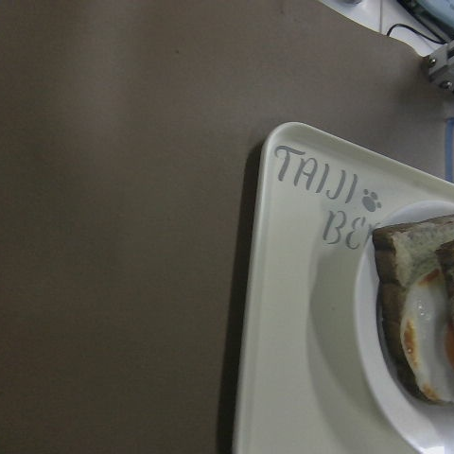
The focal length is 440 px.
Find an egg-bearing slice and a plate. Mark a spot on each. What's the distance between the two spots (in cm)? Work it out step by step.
Egg-bearing slice: at (430, 344), depth: about 31.8 cm
Plate: at (436, 429), depth: about 32.6 cm
Gap across the image: about 6.6 cm
Depth gap = 32.6 - 31.8 = 0.8 cm
Total distance = sqrt(gap across the image^2 + depth gap^2) = sqrt(6.6^2 + 0.8^2) = 6.6 cm
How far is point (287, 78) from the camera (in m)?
0.360
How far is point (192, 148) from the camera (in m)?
0.306
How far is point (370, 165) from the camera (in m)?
0.376
